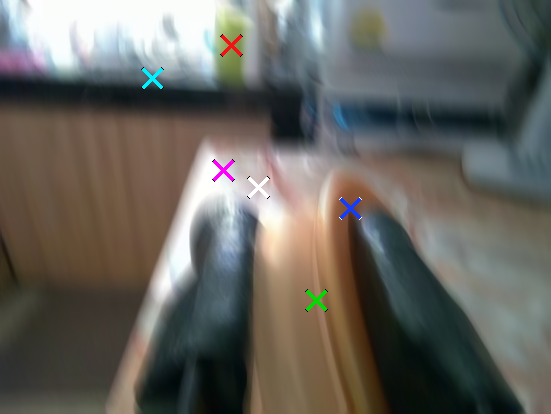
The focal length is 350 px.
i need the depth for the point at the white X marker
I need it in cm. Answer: Maybe 55.7 centimeters.
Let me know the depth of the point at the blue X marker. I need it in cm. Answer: It's 9.9 centimeters away.
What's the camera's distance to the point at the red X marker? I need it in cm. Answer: The point at the red X marker sits about 102.1 centimeters away.
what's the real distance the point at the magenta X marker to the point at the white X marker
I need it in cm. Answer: My estimate is 9.4 centimeters.
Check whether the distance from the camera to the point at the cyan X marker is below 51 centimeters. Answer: nope
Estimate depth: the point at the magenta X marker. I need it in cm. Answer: About 61.6 centimeters from the camera.
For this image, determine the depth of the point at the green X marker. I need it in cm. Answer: I'd say 7.9 centimeters.
